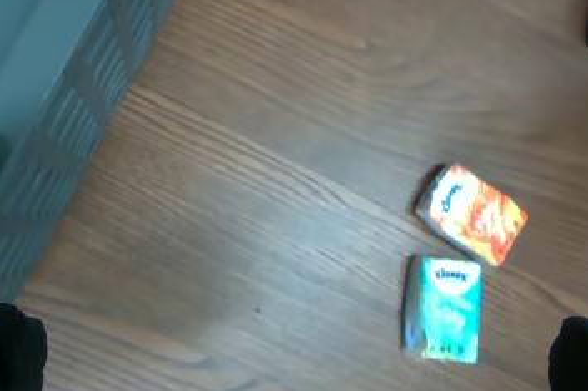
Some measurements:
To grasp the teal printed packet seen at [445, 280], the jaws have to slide right.
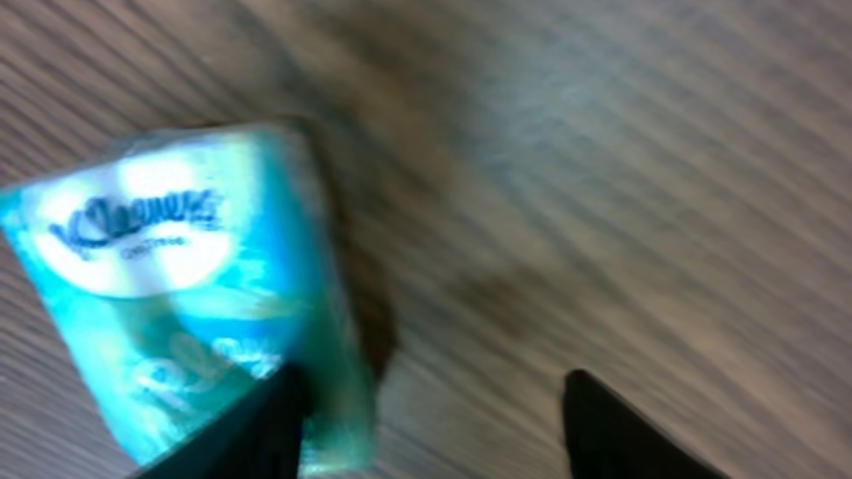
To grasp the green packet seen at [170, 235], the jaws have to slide left.
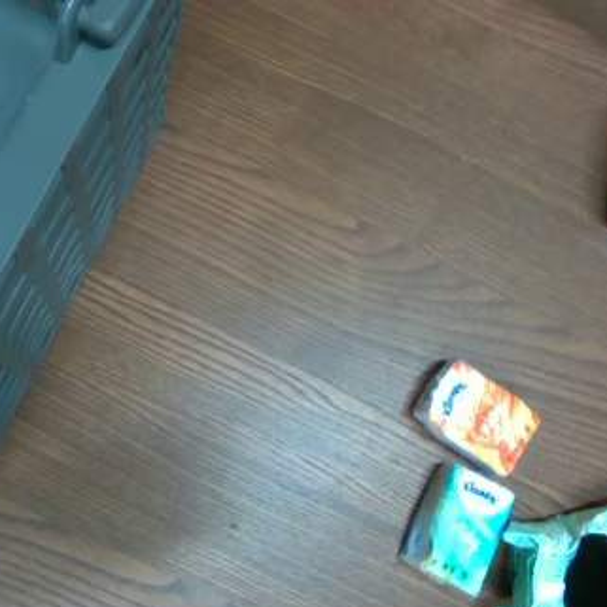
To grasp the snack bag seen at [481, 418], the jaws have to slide right.
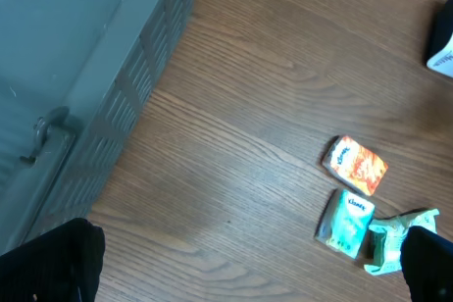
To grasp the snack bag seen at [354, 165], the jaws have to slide right.
